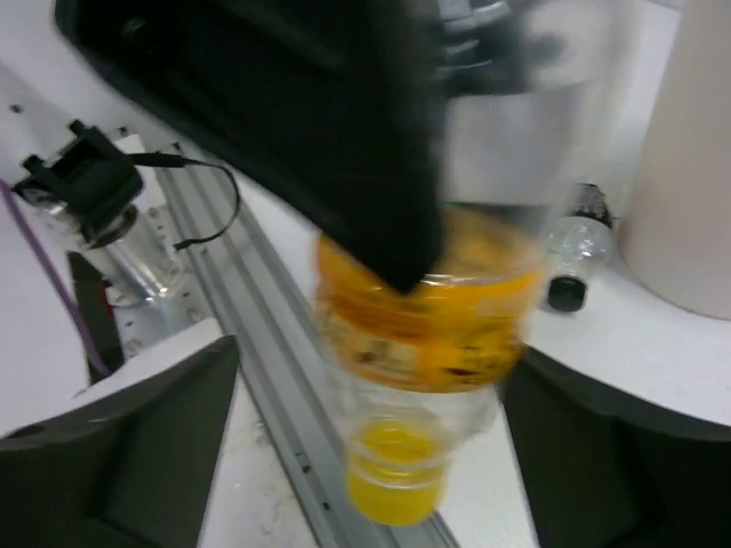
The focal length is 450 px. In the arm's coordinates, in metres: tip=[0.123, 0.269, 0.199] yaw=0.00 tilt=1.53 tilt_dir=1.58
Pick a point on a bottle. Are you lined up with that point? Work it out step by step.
Bottle: at (583, 239)
Where the gripper would land if lowered vertically: (365, 347)
Gap right in the picture: about 0.156 m
Gap up in the picture: about 0.183 m
Picture right, in the arm's axes = (cos(yaw), sin(yaw)) = (cos(0.00), sin(0.00)) = (1.000, 0.000)
Picture up, in the arm's axes = (-sin(yaw), cos(yaw)) = (0.000, 1.000)
Move = gap right * picture right + gap up * picture up = 0.156 * (1.000, 0.000) + 0.183 * (0.000, 1.000) = (0.156, 0.183) m
Goal = tip + move = (0.123, 0.269) + (0.156, 0.183) = (0.279, 0.452) m
Length of the move = sqrt(0.156^2 + 0.183^2) = 0.240 m
Lined up (within 0.02 m)? 0.240 >= 0.02, so no
